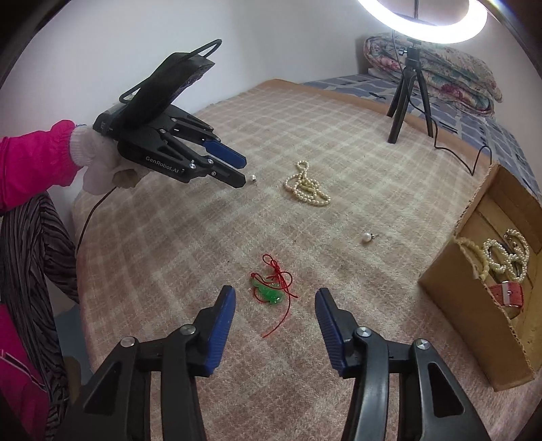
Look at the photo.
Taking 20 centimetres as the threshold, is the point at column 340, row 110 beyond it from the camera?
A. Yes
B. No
A

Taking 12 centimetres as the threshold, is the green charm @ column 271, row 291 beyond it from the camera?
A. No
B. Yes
B

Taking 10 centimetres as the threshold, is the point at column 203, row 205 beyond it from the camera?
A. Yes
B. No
A

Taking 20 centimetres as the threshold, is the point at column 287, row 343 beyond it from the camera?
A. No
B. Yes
A

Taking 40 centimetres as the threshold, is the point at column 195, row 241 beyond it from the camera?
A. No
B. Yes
A

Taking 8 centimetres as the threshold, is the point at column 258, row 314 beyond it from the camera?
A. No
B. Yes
B

